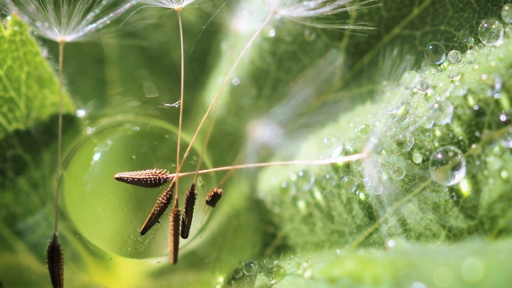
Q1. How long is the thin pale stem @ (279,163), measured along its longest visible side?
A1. 1.1 cm.

